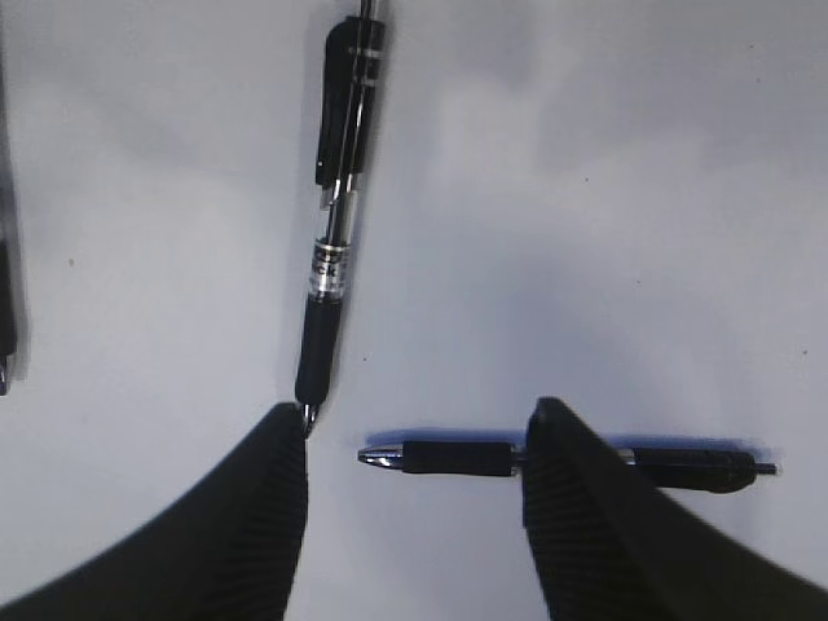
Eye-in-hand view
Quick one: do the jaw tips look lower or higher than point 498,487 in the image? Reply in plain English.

In the image, the jaw tips appear higher than point 498,487.

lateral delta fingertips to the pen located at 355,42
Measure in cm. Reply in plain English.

The lateral offset of the pen located at 355,42 from the gripper fingertips is 1.3 centimeters left.

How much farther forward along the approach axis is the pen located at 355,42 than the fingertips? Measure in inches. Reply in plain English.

The approach depth from the fingertips to the pen located at 355,42 is about 3.5 inches.

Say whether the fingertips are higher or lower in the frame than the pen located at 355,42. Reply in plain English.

In the frame, the fingertips appear lower than the pen located at 355,42.

